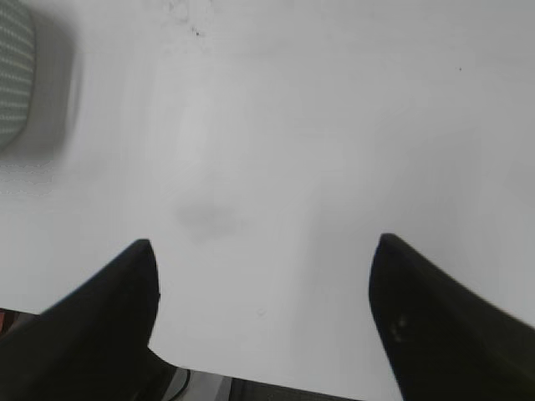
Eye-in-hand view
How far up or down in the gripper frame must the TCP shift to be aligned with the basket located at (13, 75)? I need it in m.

0.016 up

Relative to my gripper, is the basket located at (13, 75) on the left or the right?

left

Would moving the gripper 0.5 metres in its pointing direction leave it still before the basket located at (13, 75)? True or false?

False.

